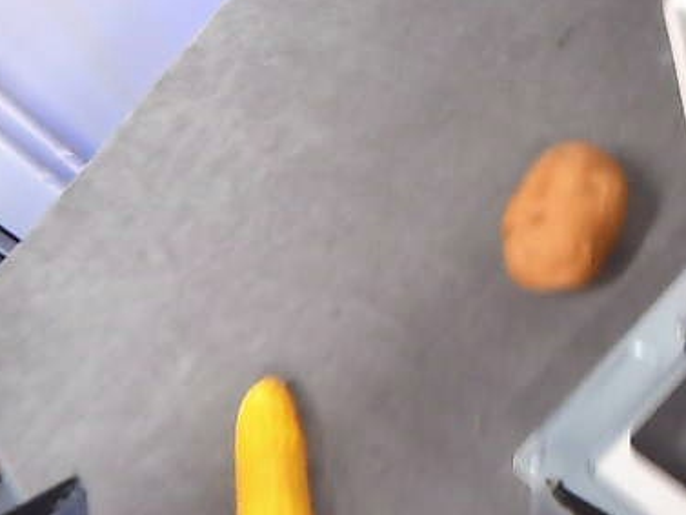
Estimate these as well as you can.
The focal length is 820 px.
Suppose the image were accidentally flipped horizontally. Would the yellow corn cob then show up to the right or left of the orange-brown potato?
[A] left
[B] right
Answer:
[B]
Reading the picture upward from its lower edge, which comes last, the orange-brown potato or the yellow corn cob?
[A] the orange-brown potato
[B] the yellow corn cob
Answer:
[A]
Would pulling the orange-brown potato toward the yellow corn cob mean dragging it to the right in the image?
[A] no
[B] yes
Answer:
[A]
